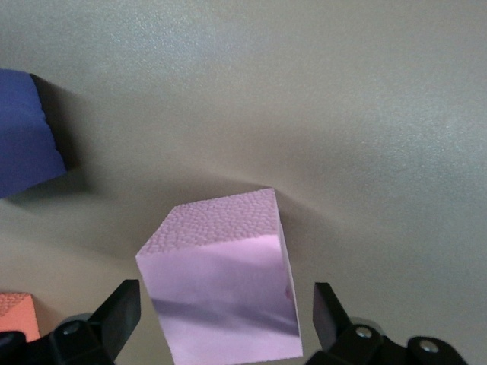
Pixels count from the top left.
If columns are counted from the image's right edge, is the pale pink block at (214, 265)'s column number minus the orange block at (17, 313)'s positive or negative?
Negative.
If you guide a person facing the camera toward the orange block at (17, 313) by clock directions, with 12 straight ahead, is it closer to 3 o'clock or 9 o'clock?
3 o'clock.
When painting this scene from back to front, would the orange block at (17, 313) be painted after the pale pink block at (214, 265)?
No.
